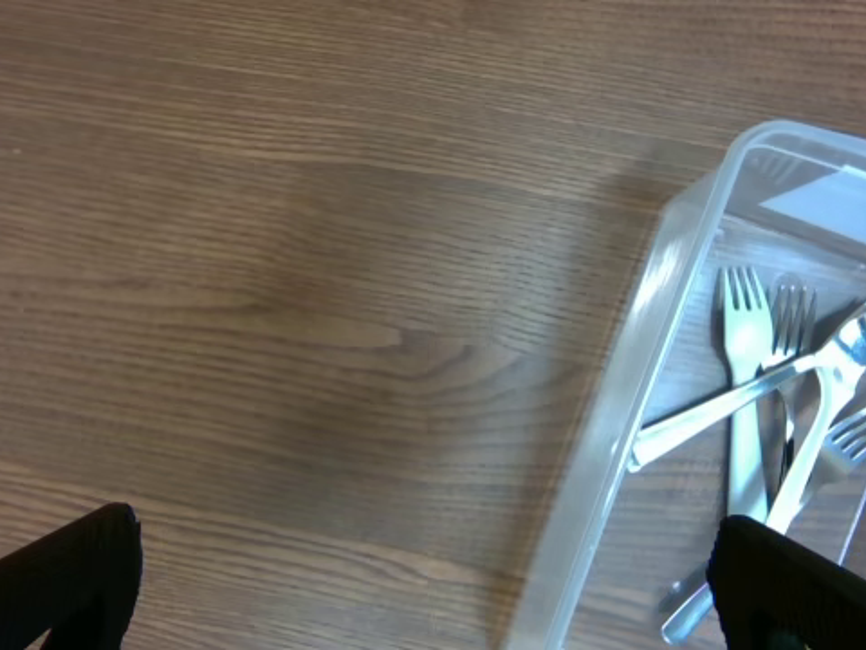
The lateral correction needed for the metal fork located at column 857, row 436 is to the right.
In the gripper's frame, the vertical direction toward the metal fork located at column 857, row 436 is down.
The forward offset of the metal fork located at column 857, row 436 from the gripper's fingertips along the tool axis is 7.6 inches.
